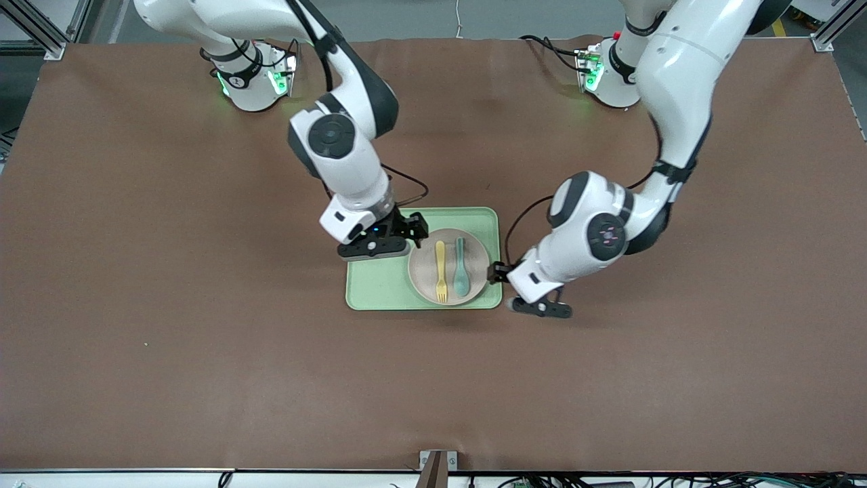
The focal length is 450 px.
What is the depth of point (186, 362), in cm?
105.5
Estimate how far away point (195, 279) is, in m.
1.132
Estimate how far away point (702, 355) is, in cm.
103.9
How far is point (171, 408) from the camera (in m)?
1.019
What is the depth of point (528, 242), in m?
1.144
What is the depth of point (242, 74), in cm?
117.8
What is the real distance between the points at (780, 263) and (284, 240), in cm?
125.6
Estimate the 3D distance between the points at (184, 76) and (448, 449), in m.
1.297
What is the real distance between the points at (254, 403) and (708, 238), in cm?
117.8
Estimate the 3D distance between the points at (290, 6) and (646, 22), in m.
0.806
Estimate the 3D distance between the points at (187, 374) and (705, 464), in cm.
117.6
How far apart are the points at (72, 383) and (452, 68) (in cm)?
127.1
